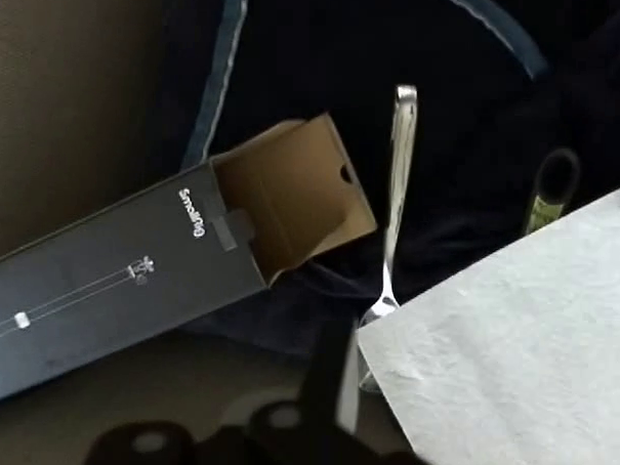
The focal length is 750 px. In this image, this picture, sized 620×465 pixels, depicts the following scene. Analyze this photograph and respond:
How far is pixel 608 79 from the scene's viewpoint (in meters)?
0.458

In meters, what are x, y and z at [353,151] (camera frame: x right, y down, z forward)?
(0.031, -0.056, 0.523)

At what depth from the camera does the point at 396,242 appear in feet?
1.655

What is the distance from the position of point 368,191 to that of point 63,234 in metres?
0.200

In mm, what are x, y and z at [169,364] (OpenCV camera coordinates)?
(-110, 106, 618)

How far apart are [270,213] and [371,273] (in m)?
0.079

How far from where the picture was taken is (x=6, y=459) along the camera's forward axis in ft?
1.919

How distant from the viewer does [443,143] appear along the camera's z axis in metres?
0.500

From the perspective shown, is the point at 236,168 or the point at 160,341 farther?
the point at 160,341

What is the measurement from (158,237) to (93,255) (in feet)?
0.163

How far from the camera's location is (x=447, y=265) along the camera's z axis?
0.483 meters

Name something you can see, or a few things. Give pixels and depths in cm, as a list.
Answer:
- black box (7, 313): 54.5 cm
- metal spoon (400, 180): 50.3 cm

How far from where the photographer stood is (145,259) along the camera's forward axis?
49.4cm

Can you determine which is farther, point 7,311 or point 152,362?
point 152,362

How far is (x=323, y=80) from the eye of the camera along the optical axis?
539 mm

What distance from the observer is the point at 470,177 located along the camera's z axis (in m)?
0.485

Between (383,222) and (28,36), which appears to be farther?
(28,36)

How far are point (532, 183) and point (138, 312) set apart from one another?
0.874 feet
